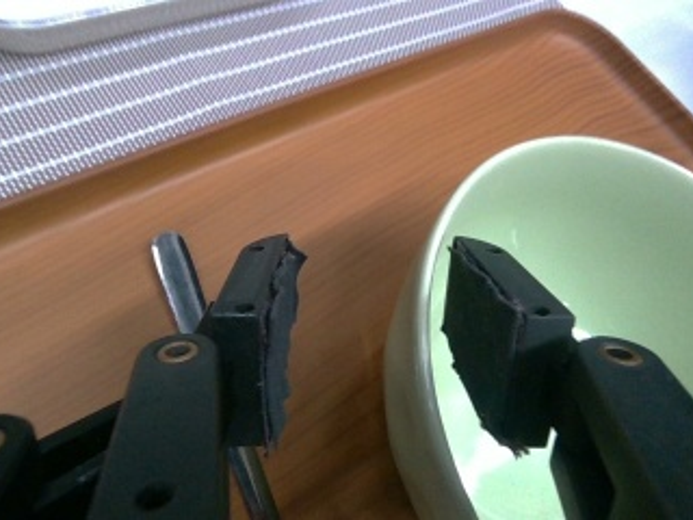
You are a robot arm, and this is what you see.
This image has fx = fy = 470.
Query: For the point at (596, 365) and the pale green bowl at (624, 237), whose distance to the camera is larger? Tell me briefly.
Result: The pale green bowl at (624, 237), I'd say.
Query: Distance of the wooden tray at (83, 217) from the lens, in mm? Tell me briefly.
Result: I'd say 137mm.
Query: The thin metal utensil handle at (176, 269) is further than the point at (503, 358) by how much, in mm? Tell me briefly.
Result: Roughly 62mm farther from the camera.
Query: Need the farther of the point at (148, 139) and the point at (81, 317) from the camera. Tell me briefly.
Result: The point at (148, 139).
Query: Now find how far the point at (503, 358) is from the wooden tray at (83, 217). Report lengths in mm. Tell me briefly.
Result: Roughly 124mm in a straight line.
Query: Estimate the distance from the camera to the point at (566, 206). Report lengths in mm. Tell me briefly.
Result: I'd estimate 142mm.
Query: Which sits closer to the camera, the point at (449, 53) or the point at (176, 57), in this frame? Tell me briefly.
Result: The point at (176, 57) is closest.
